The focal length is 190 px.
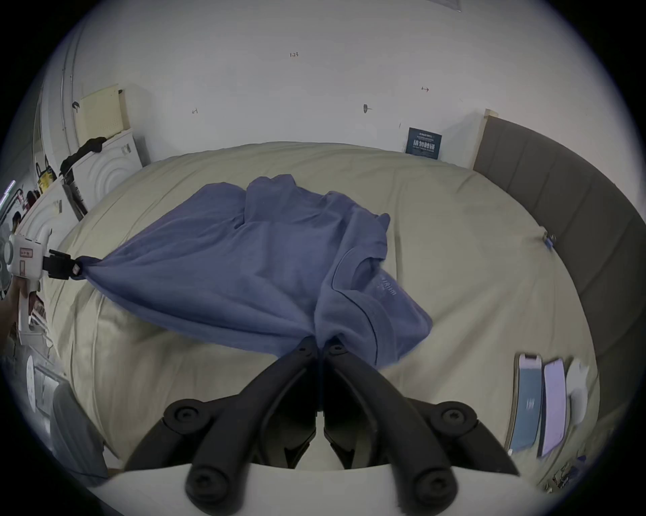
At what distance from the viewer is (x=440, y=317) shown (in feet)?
0.65

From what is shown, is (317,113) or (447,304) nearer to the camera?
(447,304)

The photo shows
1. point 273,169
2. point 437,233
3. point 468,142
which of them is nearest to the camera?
point 437,233

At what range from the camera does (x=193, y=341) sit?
17.7 centimetres

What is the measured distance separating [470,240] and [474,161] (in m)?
0.83

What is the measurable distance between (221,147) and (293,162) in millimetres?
719

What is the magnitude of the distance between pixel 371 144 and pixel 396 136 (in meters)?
0.13

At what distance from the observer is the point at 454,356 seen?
0.16m

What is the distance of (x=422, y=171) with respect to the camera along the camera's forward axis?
523 millimetres

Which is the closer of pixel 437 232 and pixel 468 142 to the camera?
pixel 437 232

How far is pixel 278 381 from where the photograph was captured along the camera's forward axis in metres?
0.06

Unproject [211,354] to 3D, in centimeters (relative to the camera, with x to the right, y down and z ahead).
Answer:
(-12.3, 10.5, 16.9)

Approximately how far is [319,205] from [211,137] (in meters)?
1.08

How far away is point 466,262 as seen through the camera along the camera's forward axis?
0.25 m

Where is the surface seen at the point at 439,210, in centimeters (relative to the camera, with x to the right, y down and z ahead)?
(24.8, -10.1, 35.1)

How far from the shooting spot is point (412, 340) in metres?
0.17

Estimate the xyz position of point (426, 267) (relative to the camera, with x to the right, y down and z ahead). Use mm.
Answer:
(149, 14, 249)

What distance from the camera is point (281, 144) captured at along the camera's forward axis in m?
0.75

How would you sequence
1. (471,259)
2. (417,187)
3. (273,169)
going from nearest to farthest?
1. (471,259)
2. (417,187)
3. (273,169)

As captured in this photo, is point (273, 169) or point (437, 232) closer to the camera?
point (437, 232)

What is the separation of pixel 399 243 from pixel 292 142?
782 mm

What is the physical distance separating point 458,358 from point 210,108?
4.541 feet

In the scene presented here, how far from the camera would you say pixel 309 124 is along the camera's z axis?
2.612ft
